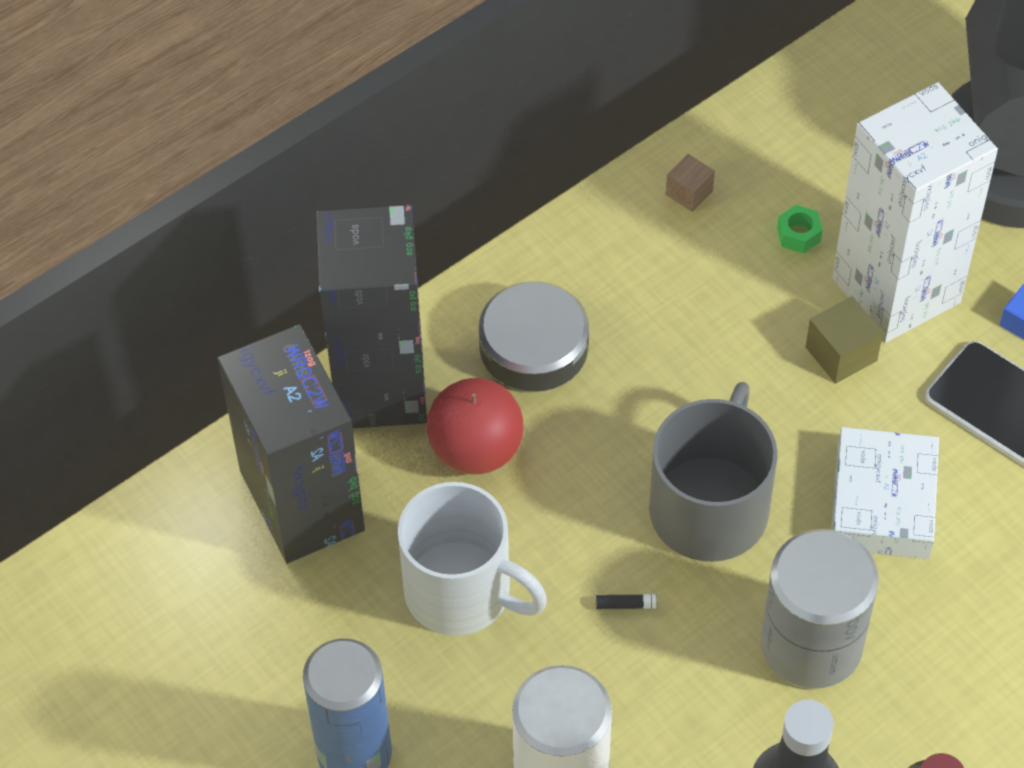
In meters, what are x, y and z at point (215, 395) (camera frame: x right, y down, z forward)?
(-0.245, 0.009, 2.132)

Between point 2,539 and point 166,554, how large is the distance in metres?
0.217

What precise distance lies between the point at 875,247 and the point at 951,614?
28.2cm

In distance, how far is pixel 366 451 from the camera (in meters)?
1.960

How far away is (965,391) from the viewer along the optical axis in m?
1.972

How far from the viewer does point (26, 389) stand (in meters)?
1.945

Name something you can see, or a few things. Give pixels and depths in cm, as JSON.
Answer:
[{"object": "box", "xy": [886, 491], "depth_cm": 190.2}]

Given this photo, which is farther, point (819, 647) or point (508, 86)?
point (508, 86)

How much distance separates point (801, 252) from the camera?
205.2 cm

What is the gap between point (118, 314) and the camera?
77.05 inches

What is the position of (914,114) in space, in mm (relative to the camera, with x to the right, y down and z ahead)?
(293, -196, 1875)

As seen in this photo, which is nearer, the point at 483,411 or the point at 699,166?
the point at 483,411

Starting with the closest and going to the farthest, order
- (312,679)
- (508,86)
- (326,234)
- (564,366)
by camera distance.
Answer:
1. (312,679)
2. (326,234)
3. (564,366)
4. (508,86)

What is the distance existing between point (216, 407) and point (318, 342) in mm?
105

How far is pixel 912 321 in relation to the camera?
200.3 centimetres

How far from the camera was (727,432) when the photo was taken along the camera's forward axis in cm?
191.3

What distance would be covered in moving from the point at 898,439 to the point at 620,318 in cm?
24.3

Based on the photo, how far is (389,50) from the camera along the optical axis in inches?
116.53
